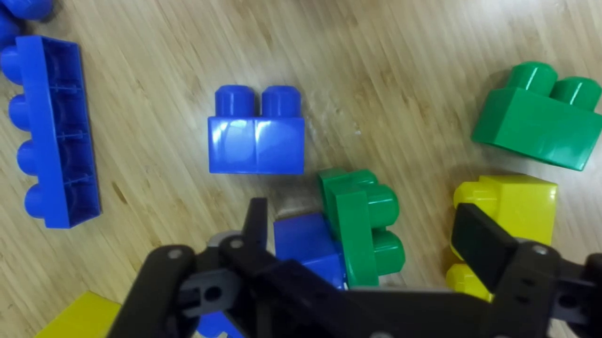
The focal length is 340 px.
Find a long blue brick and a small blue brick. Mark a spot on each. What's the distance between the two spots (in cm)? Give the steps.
Long blue brick: at (58, 136), depth ≈ 22.4 cm
Small blue brick: at (256, 145), depth ≈ 21.9 cm
Offset across the image ≈ 12.9 cm
Depth offset = 22.4 − 21.9 = 0.5 cm
Straight-line distance = √(offset across the image² + depth offset²) = √(12.9² + 0.5²) = 12.9 cm
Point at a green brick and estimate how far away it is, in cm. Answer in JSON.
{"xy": [541, 124], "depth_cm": 22.0}
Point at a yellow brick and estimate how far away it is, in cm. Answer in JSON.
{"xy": [529, 206], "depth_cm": 23.0}
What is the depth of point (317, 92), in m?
0.249
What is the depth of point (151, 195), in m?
0.269
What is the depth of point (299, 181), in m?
0.264
